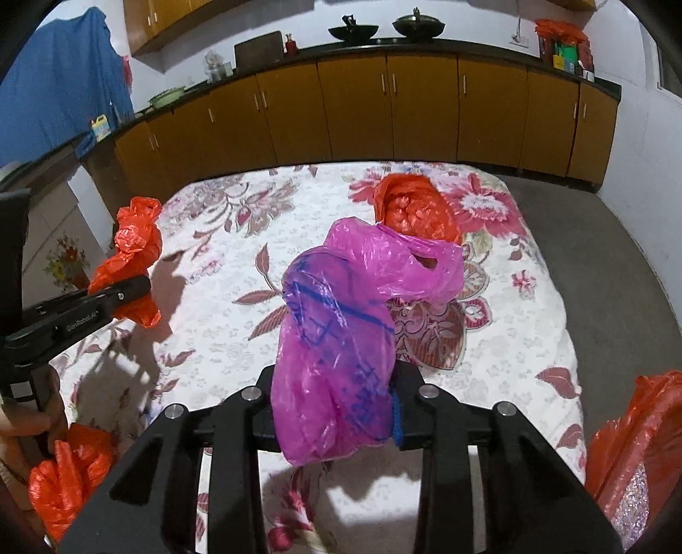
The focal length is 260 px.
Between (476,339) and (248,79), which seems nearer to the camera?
(476,339)

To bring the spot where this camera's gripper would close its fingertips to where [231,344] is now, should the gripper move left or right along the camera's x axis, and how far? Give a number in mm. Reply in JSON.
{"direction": "left", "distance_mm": 78}

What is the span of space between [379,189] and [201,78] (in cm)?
252.5

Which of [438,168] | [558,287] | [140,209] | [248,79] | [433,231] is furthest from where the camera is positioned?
[248,79]

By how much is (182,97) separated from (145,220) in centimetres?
186.8

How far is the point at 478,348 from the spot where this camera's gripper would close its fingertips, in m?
0.083

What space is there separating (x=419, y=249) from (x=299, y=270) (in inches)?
2.13

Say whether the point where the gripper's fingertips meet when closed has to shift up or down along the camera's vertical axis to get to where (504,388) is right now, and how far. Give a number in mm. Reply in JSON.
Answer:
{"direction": "down", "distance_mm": 27}

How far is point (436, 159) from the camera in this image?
1369 millimetres

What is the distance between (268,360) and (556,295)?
0.219 metres

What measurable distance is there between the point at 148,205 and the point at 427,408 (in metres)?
0.287

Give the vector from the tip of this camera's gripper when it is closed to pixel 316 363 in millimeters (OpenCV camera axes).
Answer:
(-8, -12, -57)

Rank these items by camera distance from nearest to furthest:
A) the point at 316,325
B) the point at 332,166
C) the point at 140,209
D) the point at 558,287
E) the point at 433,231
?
1. the point at 316,325
2. the point at 433,231
3. the point at 140,209
4. the point at 332,166
5. the point at 558,287

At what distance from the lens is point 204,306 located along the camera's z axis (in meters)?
0.200

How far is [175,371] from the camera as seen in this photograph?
0.157 meters

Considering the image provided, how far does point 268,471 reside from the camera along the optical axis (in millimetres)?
107

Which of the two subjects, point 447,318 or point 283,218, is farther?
point 283,218

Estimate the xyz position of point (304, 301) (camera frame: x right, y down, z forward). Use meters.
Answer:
(-0.010, 0.007, 0.075)

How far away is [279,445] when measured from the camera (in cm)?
6.4

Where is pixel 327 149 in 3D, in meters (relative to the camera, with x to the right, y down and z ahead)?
(-0.076, -0.771, 1.471)

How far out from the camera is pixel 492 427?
6.0 centimetres

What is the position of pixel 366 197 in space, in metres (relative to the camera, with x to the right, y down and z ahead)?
(0.029, -0.087, 0.280)

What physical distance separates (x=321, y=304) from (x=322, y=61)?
1.538 meters

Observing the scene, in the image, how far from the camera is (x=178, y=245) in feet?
0.917

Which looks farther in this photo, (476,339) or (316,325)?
(476,339)

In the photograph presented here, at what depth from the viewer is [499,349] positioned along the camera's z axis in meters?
0.136

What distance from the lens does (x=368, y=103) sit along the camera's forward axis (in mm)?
1214
